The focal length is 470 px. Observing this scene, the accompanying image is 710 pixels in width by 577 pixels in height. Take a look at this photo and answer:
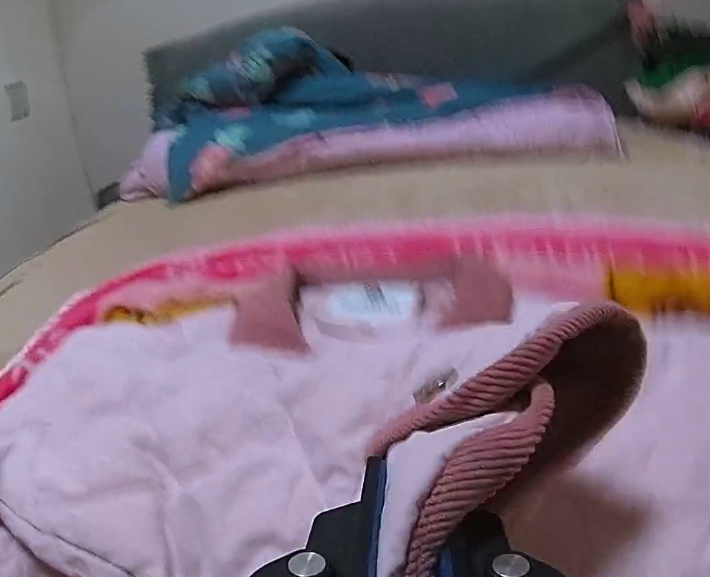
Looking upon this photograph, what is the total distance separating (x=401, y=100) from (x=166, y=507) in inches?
48.72

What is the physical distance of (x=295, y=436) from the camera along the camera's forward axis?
0.701 ft

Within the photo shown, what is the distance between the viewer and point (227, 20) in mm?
1978

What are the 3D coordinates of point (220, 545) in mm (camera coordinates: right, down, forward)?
(-57, 100, 163)

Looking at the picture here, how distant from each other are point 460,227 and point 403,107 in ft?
2.400

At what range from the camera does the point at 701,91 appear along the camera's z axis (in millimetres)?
1063

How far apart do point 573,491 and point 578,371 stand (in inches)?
3.34

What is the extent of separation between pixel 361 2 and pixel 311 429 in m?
1.967

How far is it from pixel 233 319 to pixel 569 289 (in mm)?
302

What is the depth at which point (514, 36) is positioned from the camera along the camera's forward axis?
5.216 ft

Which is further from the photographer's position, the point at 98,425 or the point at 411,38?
the point at 411,38

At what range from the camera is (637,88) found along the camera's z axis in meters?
1.472

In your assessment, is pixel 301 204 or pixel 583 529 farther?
pixel 301 204

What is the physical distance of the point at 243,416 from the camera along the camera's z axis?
0.226 meters

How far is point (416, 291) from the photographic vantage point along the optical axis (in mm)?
413

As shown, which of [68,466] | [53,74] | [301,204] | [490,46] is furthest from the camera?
[53,74]

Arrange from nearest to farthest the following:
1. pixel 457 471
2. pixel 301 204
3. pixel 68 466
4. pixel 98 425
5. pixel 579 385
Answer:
pixel 457 471 < pixel 579 385 < pixel 68 466 < pixel 98 425 < pixel 301 204

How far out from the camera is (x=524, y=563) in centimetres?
6.8

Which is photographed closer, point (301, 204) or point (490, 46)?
point (301, 204)

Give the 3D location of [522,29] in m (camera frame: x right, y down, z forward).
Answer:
(0.614, -1.042, 1.574)

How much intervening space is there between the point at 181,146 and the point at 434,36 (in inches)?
41.36

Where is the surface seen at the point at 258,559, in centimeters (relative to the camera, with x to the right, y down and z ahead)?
(-4.0, 10.2, 15.7)

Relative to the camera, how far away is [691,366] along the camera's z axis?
21.6 cm
